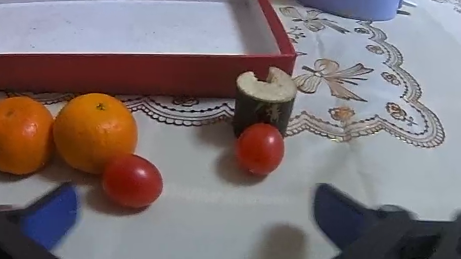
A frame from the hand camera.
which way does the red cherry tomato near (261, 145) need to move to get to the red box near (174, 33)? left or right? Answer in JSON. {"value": "left"}
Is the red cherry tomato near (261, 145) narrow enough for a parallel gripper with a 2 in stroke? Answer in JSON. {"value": true}
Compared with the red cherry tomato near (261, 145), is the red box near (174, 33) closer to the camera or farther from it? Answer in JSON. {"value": "farther"}
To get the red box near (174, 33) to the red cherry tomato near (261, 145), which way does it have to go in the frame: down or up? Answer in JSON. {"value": "down"}
